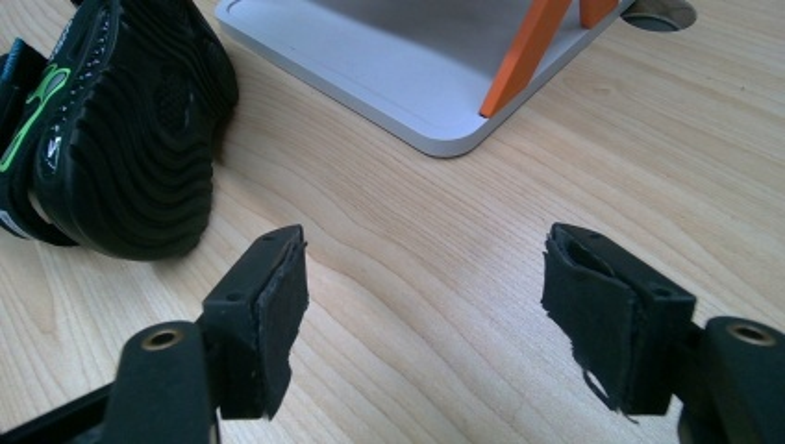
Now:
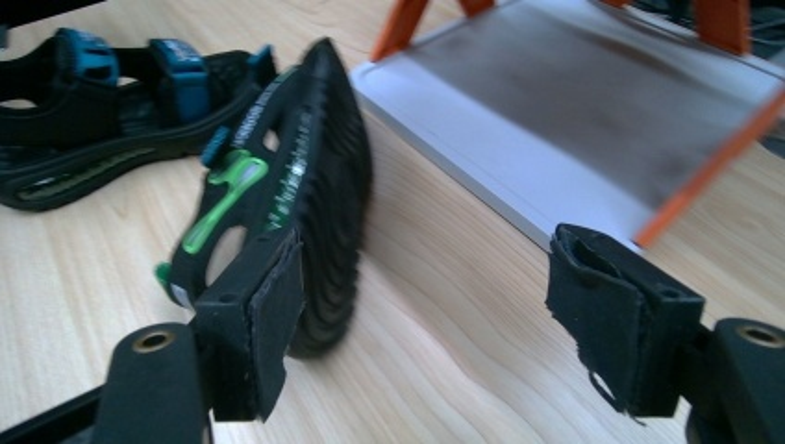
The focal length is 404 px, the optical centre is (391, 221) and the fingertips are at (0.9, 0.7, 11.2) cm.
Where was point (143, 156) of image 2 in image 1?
out of view
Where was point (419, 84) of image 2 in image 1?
[287, 8]
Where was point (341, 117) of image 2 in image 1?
[155, 19]
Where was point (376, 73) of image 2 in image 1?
[242, 2]
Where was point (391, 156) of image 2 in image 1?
[258, 78]
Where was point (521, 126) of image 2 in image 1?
[382, 30]
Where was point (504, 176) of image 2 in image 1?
[362, 77]
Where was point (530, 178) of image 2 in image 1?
[388, 75]
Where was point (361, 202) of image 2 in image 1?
[221, 121]
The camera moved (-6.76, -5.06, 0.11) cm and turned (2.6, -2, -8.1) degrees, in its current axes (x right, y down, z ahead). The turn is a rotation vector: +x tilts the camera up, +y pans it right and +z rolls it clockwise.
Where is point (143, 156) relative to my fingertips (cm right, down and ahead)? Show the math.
In image 1: out of view, so can't triangulate
Depth by eye ~ 27.1 cm
Right of the camera ~ -16.8 cm
Down from the camera ~ -4.4 cm
Offset = (right, down, depth) - fingertips = (-16.8, -4.4, 27.1) - (0.9, 0.7, 11.2) = (-17.7, -5.1, 15.9) cm
Between the fingers? no
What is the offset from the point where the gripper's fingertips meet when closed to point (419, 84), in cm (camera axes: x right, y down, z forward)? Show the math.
In image 1: (287, 8)
Lens distortion: small
Corrected for the turn = (287, 8) rotated by (-2.6, 2, 8.1) degrees = (333, 21)
Disparity in x = 333 - 419 = -86 px
Pixels from centre = 333 - 391 = -58 px
Depth = (focal length * move right - pixels from centre * move ahead) / disparity = (404 * (-6.76) - (-58) * 0.11) / (-86) = (-2731.04 - (-6.38)) / (-86) = -2724.66 / (-86) = 31.7 cm
Right of the camera = (x - centre x) * depth / focal length = (419 - 391) * 31.7 / 404 = 2.2 cm
Down from the camera = (y - centre y) * depth / focal length = (84 - 221) * 31.7 / 404 = -10.7 cm
Offset = (right, down, depth) - fingertips = (2.2, -10.7, 31.7) - (0.9, 0.7, 11.2) = (1.3, -11.4, 20.5) cm
Between the fingers? no
